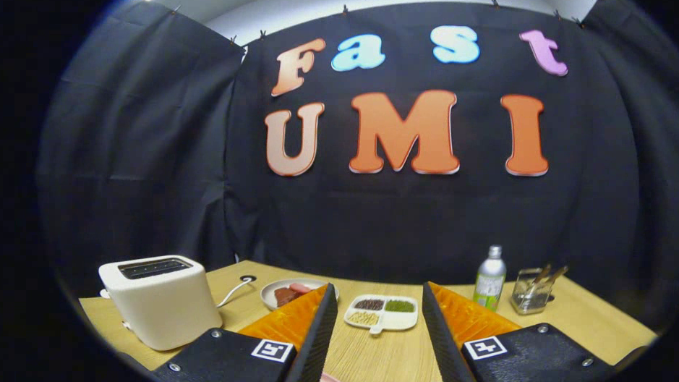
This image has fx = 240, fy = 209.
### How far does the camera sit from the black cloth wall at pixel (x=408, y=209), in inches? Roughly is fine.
29

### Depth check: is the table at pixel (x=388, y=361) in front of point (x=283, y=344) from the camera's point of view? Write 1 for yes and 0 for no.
0

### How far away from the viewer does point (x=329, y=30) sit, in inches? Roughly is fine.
36

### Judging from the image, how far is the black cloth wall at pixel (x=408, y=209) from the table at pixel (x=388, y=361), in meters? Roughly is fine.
0.54

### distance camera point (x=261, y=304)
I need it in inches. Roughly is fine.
20

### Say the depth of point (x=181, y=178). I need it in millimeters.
939

